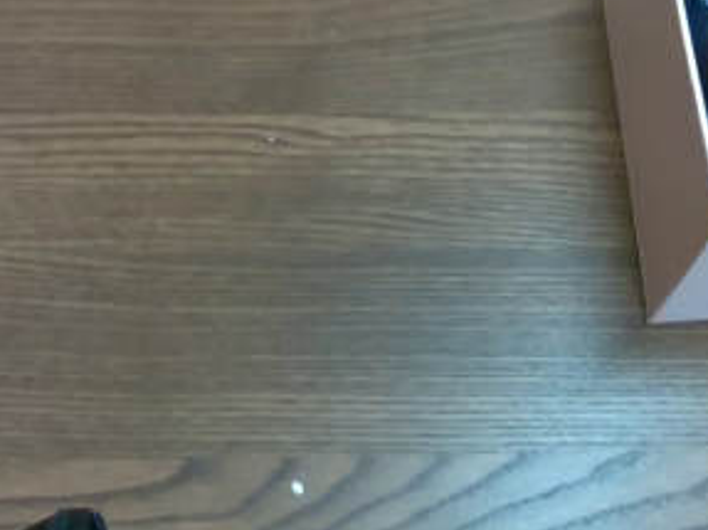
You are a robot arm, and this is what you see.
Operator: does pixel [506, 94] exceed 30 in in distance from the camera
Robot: no
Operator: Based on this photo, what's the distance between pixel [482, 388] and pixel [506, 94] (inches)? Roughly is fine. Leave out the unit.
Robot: 6
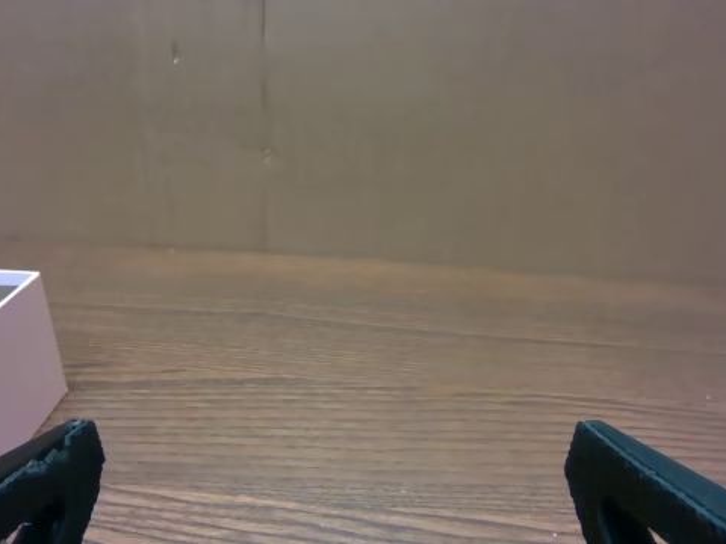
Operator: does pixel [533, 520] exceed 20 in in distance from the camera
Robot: no
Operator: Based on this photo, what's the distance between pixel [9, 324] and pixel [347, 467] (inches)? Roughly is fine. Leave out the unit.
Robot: 9
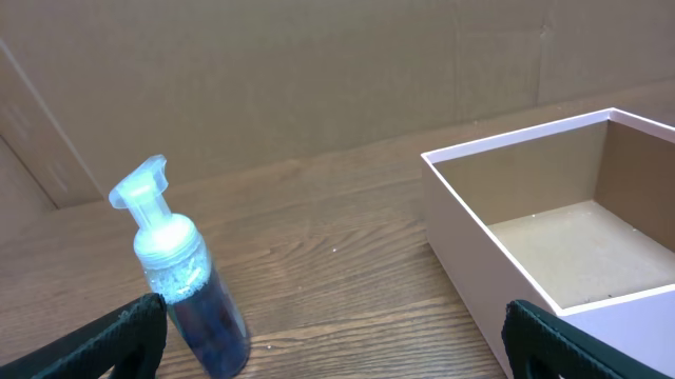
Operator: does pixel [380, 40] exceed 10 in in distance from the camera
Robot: yes
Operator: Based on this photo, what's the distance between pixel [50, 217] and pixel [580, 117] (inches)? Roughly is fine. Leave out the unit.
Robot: 32
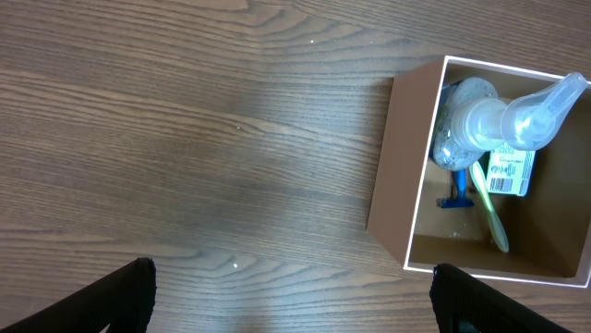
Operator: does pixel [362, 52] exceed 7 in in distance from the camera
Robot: yes
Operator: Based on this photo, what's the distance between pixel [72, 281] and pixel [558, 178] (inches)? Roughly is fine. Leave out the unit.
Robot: 22
